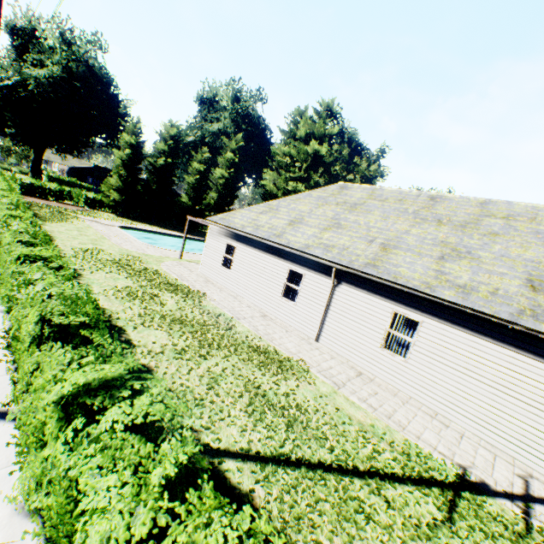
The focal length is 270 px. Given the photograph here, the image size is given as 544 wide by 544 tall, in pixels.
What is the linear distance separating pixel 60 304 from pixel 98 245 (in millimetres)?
14174

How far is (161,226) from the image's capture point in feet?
123

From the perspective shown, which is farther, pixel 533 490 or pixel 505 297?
pixel 505 297

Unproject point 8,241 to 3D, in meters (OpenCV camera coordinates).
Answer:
(-8.14, -0.94, 8.46)

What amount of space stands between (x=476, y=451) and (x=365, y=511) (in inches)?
183

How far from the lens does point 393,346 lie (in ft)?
32.6

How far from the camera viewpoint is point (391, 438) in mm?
6728

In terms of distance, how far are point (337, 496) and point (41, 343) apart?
18.1ft

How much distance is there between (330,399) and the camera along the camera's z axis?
7642 millimetres

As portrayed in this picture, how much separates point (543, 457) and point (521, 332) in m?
3.19

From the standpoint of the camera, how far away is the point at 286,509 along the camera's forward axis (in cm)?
426

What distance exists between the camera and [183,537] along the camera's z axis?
2.02 metres

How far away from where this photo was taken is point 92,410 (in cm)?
376

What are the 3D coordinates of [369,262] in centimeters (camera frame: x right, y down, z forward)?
(373, -39, 1052)

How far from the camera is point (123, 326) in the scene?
843cm

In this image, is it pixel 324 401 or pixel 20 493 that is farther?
pixel 324 401

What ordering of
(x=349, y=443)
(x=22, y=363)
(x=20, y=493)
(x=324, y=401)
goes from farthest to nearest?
(x=324, y=401)
(x=349, y=443)
(x=22, y=363)
(x=20, y=493)

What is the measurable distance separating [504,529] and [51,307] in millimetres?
9236

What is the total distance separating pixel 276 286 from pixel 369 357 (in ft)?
17.3

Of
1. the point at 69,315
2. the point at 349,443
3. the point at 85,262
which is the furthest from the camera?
the point at 85,262

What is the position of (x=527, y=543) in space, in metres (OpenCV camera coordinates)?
(4.57, 4.85, 4.88)

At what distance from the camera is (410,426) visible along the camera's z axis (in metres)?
7.44

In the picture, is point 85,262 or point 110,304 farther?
point 85,262
